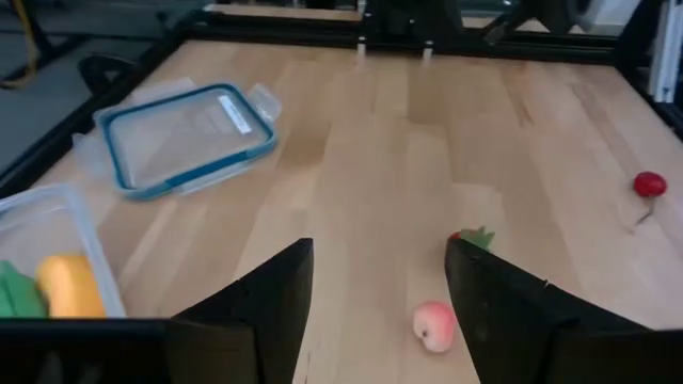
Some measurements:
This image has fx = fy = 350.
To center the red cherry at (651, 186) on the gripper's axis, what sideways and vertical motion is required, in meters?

Right: 0.292 m / down: 0.050 m.

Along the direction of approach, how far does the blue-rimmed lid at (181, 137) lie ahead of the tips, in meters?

0.299 m.

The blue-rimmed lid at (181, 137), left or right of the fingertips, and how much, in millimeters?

Left: 199 mm.

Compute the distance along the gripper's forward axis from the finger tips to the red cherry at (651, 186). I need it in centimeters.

22.5 cm.

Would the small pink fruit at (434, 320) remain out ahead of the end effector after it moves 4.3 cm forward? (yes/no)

Yes.

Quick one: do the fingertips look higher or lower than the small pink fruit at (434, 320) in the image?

Higher.

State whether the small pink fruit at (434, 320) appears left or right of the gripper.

Right.

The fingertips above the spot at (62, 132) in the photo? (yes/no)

No.

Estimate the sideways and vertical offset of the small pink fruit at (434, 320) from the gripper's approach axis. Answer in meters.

Right: 0.050 m / down: 0.102 m.

